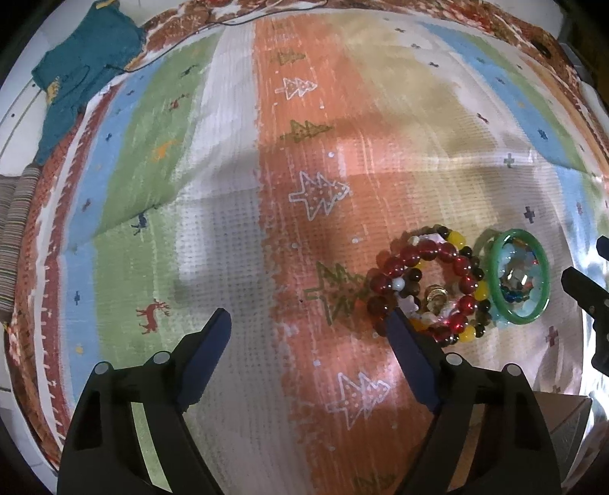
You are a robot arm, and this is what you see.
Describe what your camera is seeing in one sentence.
Black gripper fingers reach over a colourful striped cloth with small tree and animal designs, where some beaded jewellery and a green ring are lying.
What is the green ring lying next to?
The green ring is lying next to a cluster of red, yellow and black beads.
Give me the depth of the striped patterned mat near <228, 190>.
About 161 millimeters
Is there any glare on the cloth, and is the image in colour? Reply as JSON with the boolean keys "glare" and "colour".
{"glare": true, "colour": true}
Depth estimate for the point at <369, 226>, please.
About 152 millimeters
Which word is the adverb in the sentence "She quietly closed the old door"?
Quietly
